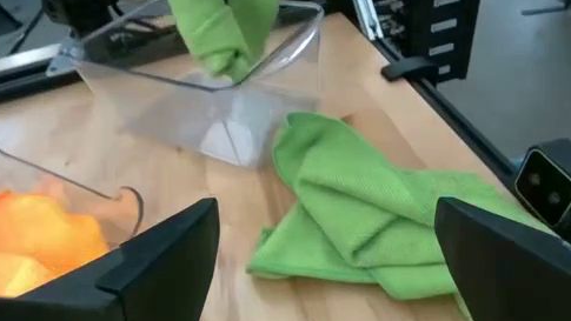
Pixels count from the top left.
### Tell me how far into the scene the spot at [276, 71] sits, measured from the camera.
0.311 m

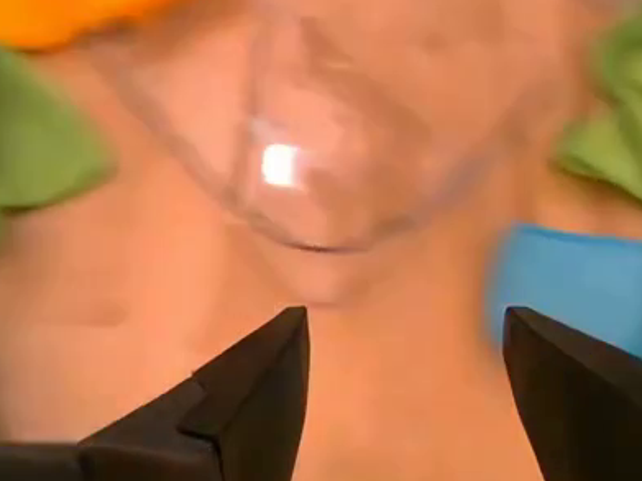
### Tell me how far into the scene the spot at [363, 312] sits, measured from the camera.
0.310 m

